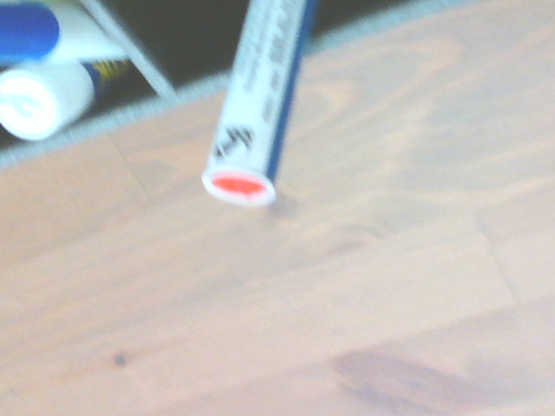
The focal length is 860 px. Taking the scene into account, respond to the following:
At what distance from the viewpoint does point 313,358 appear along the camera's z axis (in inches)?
14.47

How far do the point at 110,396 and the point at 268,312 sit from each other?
3.79 inches

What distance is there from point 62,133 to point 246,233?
0.459 ft

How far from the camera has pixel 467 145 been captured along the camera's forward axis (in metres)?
0.30

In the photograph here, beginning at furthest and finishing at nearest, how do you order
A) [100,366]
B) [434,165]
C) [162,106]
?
[100,366] → [434,165] → [162,106]

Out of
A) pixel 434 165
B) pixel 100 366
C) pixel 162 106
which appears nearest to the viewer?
pixel 162 106

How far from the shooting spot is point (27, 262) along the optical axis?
1.253ft

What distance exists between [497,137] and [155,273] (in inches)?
6.06

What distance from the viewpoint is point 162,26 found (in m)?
0.20

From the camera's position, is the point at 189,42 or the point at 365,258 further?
the point at 365,258

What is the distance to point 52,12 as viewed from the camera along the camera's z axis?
171mm

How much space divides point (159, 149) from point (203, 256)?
0.05 meters

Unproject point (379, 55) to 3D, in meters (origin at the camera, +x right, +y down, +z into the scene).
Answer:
(0.035, -0.053, 0.295)

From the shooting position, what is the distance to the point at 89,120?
0.21 meters

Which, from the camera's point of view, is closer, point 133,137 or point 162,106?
point 162,106

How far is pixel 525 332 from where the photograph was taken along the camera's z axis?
334 millimetres

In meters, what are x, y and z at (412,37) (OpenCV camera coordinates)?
(0.046, -0.058, 0.289)

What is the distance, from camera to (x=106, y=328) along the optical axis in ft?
1.28

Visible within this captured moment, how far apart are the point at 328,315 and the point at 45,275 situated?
125mm

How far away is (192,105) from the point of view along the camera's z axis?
324 mm

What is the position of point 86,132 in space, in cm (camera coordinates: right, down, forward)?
(-4.6, -1.9, 21.4)

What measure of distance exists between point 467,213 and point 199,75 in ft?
0.49

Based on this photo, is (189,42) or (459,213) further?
(459,213)
